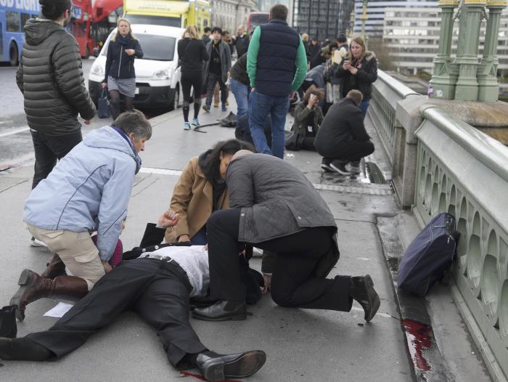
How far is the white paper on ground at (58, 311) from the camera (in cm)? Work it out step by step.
Endpoints: (43, 315), (73, 305)
Physical size ~ 18.5 cm
Apparent size = sqrt((73 - 43)**2 + (315 - 305)**2) = 32 px
Focal length ~ 680 px
Distance from the camera = focal length * physical size / apparent size = 680 * 18.5 / 32 = 393.1 cm
